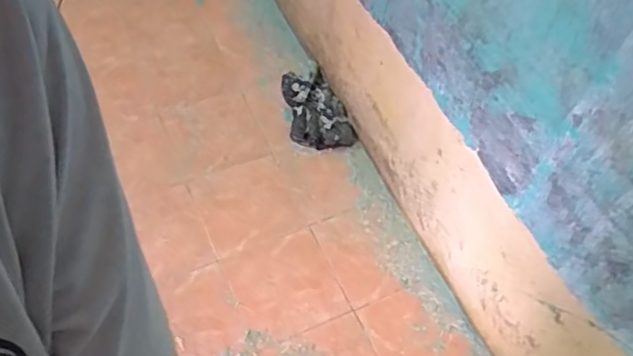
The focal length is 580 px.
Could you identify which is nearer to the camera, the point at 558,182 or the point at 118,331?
the point at 118,331

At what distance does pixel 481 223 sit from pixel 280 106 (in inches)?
34.78

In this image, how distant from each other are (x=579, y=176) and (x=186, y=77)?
1399 mm

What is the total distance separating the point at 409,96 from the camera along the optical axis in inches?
60.79

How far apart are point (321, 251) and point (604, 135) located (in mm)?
925

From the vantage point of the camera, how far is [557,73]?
102.6cm

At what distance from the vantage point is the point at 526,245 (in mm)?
1279

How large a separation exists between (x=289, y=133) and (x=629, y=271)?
1.158 m

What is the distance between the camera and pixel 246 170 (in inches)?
72.98

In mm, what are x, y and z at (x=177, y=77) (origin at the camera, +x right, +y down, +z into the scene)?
(-492, -354, 2031)

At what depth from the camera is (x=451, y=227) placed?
1555 mm

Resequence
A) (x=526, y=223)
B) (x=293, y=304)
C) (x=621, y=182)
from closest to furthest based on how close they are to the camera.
(x=621, y=182)
(x=526, y=223)
(x=293, y=304)

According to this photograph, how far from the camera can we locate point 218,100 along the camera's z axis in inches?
78.60

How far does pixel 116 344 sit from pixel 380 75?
144.6 cm

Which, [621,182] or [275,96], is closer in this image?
[621,182]

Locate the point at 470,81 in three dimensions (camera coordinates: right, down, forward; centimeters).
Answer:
(34.6, -21.6, 129.2)

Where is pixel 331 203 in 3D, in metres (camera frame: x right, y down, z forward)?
(0.049, 0.081, 1.820)

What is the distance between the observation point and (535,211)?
47.75 inches

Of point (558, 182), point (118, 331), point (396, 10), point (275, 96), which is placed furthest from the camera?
point (275, 96)

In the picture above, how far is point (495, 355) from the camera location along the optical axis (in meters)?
1.545

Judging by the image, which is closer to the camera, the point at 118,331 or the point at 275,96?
the point at 118,331

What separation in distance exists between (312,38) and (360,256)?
0.811 meters

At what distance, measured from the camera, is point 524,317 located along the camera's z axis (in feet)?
4.529
